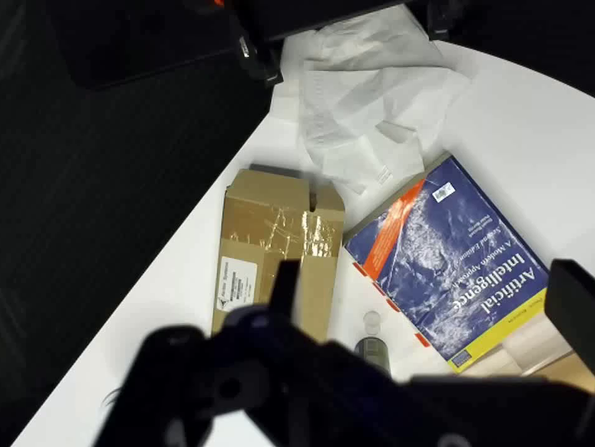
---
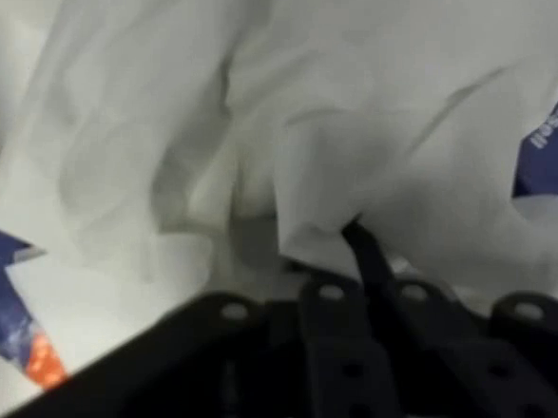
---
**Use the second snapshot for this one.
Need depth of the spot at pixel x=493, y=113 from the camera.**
about 16 cm

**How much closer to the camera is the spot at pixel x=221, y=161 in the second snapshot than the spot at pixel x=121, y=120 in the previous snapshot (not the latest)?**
120 cm

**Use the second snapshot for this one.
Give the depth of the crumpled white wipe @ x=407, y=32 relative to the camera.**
about 15 cm

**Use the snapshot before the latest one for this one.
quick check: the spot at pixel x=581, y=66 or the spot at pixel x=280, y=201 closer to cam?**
the spot at pixel x=280, y=201

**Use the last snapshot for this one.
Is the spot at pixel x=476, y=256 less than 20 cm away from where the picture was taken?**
yes

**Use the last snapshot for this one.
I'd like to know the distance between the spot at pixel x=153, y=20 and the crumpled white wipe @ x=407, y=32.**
about 5 cm

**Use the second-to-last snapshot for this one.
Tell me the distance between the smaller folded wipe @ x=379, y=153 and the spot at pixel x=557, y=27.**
about 92 cm

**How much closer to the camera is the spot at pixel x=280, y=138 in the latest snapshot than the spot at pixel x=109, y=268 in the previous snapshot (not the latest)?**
133 cm

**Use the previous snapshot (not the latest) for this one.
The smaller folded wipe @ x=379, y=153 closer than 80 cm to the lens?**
yes

